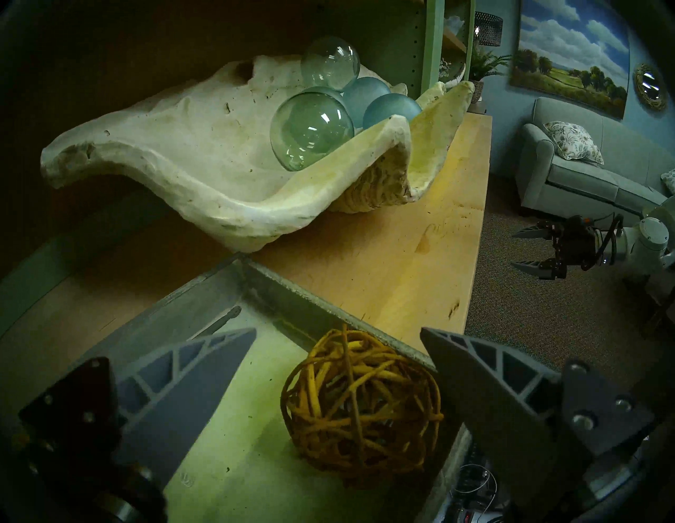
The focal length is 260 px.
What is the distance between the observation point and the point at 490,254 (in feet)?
5.050

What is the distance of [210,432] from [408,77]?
700 millimetres

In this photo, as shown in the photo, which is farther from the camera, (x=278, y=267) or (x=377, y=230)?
(x=377, y=230)

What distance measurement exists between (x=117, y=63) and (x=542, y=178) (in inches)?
92.32

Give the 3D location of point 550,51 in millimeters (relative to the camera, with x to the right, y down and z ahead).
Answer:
(1930, -1910, 1658)

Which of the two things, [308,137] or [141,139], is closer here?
[141,139]

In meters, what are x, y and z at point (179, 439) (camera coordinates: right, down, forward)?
(-0.045, 0.051, 0.064)

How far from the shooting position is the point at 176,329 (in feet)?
0.581

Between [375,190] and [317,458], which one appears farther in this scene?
[375,190]

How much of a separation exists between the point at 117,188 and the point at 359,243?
347mm

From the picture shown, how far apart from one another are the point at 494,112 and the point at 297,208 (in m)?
2.974

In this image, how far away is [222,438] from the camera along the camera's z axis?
146 mm

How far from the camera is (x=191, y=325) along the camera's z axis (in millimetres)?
188

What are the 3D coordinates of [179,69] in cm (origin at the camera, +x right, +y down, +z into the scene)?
(-24.4, -30.0, 33.5)

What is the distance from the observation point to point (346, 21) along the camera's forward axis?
50.8 cm

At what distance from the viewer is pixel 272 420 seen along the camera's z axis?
156mm

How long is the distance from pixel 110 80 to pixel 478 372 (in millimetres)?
477

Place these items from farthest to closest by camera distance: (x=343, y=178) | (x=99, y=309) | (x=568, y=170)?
(x=568, y=170)
(x=99, y=309)
(x=343, y=178)

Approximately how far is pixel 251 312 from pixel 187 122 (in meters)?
0.225

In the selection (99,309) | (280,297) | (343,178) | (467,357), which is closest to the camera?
(467,357)

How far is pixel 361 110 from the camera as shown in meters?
0.414

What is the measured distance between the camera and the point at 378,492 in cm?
12.3

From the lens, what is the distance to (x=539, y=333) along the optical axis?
1.086 metres
